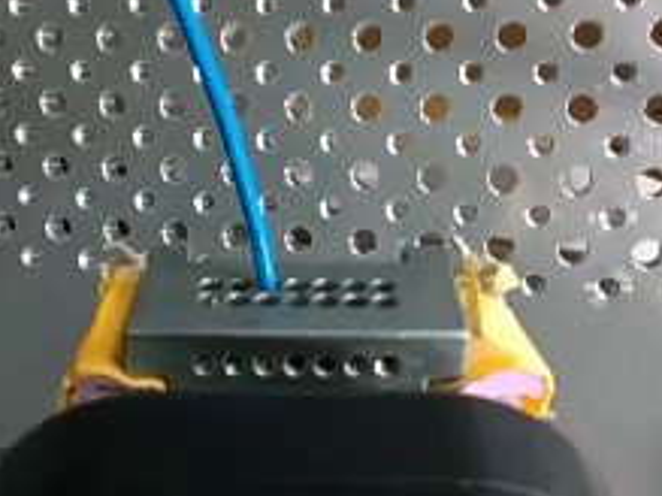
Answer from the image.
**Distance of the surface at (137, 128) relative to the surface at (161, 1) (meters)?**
Estimated: 0.040 m.

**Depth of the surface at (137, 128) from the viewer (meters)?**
0.286 m, roughly.

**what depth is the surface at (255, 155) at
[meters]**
The surface at (255, 155) sits about 0.284 m away.

